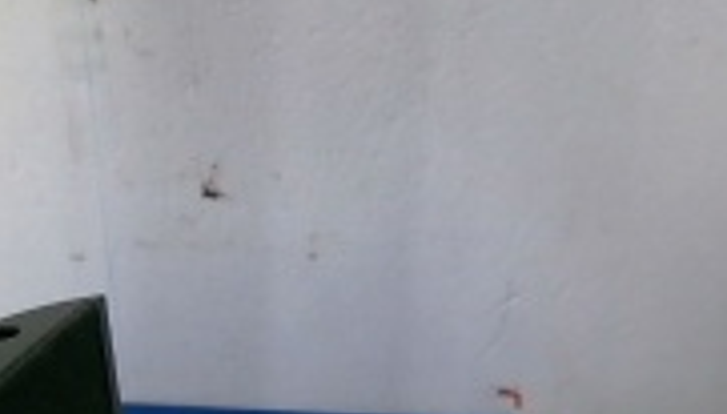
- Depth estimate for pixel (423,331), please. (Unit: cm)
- Roughly 32.8 centimeters.
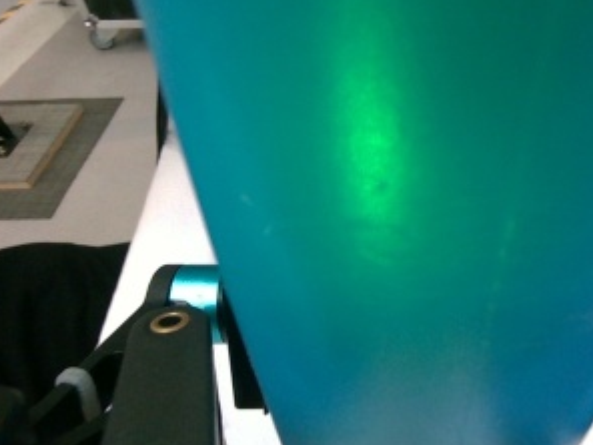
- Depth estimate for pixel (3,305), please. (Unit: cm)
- Roughly 33.5 centimeters.
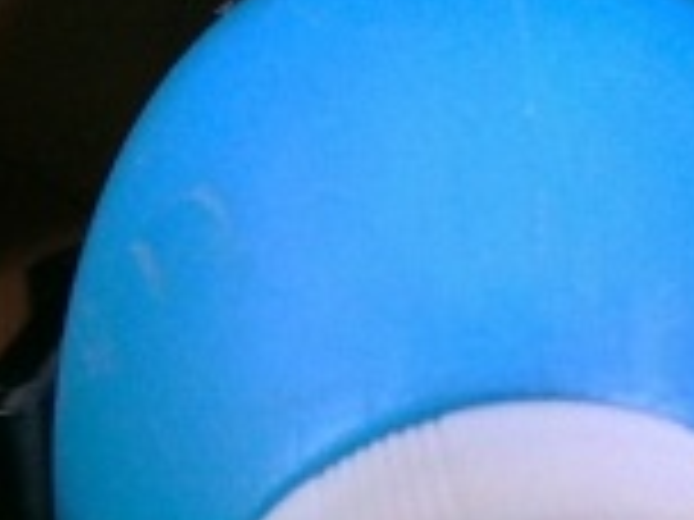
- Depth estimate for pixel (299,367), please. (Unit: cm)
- Roughly 7.6 centimeters.
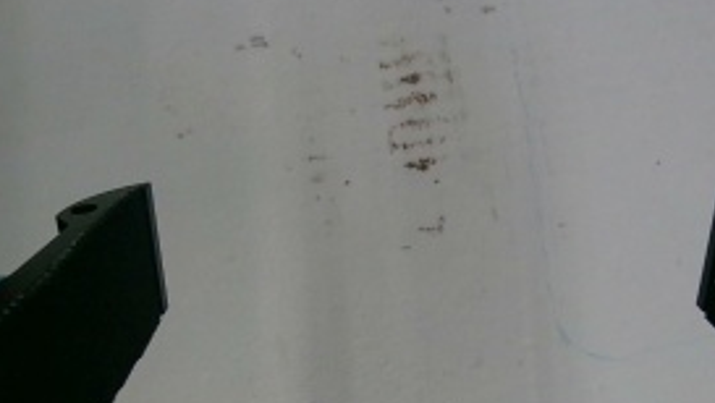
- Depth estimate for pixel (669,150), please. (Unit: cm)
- Roughly 32.1 centimeters.
